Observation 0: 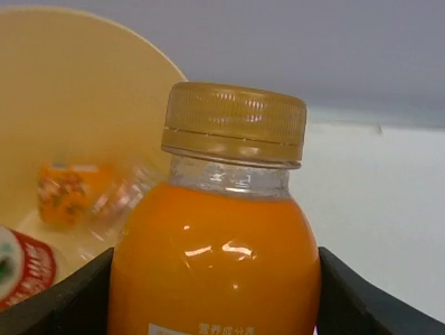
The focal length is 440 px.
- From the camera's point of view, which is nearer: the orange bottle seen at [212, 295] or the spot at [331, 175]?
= orange bottle seen at [212, 295]
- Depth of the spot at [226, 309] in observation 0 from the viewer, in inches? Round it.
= 4
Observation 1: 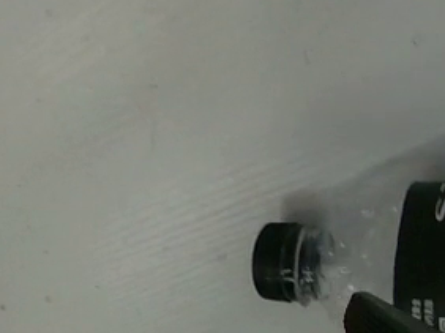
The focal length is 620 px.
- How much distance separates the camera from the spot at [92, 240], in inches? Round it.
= 12
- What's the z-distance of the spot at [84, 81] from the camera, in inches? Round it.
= 11
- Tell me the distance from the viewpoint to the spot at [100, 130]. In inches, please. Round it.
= 11
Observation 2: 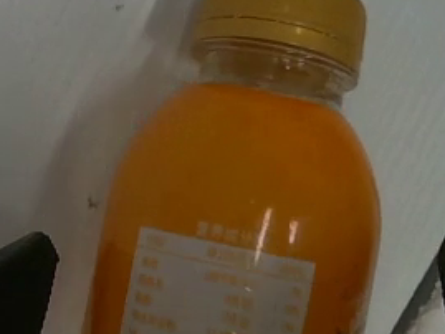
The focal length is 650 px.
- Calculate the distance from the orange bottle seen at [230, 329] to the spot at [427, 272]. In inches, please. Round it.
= 5
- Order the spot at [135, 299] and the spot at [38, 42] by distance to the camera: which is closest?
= spot at [135, 299]
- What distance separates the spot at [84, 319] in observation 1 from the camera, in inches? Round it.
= 12
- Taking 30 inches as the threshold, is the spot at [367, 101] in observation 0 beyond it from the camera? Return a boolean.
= False
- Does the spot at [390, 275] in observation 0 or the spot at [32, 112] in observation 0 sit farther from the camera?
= spot at [390, 275] in observation 0
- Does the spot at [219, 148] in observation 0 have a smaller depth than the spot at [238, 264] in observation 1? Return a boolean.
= True
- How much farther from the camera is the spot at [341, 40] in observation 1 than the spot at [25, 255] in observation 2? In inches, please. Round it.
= 4
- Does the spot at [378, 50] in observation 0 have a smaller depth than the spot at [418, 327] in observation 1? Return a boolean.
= False
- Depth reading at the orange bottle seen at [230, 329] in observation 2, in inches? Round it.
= 5
